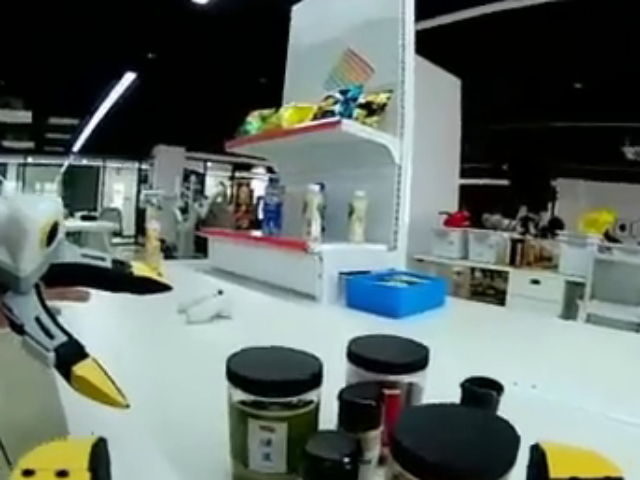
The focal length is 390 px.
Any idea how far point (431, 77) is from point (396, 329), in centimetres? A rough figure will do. 316 centimetres
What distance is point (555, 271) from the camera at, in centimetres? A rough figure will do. 222 centimetres
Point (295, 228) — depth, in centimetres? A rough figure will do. 137 centimetres
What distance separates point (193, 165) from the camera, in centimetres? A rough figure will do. 632 centimetres
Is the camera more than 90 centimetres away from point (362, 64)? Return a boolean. true
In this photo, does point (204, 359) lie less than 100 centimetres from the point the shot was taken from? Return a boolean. true
